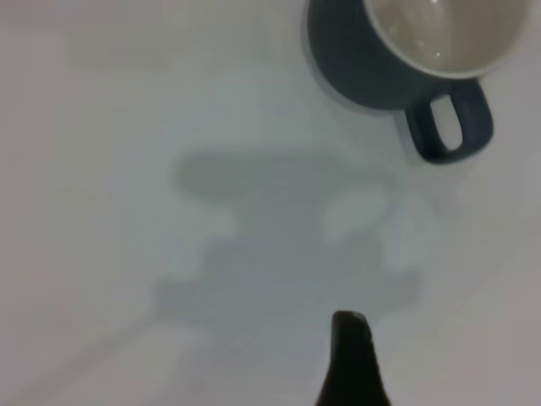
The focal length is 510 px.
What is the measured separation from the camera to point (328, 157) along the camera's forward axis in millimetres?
309

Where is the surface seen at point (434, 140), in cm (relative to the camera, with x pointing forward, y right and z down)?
(30.6, 10.0, -3.9)

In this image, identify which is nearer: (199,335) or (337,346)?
(337,346)

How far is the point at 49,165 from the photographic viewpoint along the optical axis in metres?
0.281

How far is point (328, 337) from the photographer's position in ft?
1.042

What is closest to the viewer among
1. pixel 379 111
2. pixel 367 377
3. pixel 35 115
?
pixel 367 377

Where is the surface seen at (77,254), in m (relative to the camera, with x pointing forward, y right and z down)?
(0.287, -0.104, 0.026)

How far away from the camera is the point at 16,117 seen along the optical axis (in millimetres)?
277

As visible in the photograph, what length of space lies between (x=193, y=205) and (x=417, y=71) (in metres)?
0.142

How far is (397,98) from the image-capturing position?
0.266 meters

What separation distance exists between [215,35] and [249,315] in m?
0.164

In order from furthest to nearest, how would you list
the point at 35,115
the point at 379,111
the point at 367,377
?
the point at 379,111
the point at 35,115
the point at 367,377

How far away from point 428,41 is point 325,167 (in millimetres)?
99

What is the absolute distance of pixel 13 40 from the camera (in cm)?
27.5

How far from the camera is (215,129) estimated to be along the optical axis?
296mm

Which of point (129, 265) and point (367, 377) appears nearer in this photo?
point (367, 377)

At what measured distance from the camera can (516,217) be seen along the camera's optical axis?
0.334m

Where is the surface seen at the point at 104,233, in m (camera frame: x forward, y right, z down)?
(0.288, -0.090, 0.015)

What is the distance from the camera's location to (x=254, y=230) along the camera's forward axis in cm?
30.4

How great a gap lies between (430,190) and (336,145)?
0.067 metres

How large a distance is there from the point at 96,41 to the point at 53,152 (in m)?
0.065

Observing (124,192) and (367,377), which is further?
(124,192)

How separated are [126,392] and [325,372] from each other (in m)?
0.119
